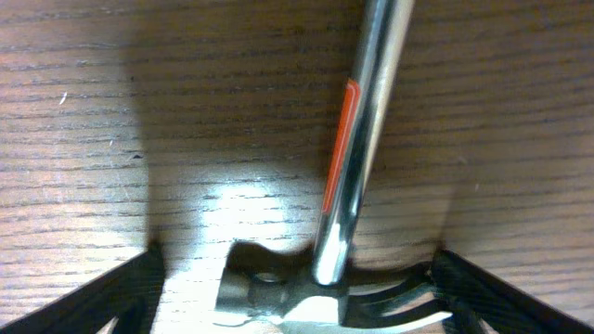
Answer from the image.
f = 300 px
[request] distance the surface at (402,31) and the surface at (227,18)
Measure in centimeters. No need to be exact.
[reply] 4
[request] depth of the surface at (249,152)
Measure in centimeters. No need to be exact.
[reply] 8
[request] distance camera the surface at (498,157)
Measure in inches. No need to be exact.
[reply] 3
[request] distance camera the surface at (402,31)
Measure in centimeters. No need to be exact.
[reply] 6
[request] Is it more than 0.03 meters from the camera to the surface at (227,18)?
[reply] yes
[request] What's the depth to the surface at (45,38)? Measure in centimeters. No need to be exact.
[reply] 7
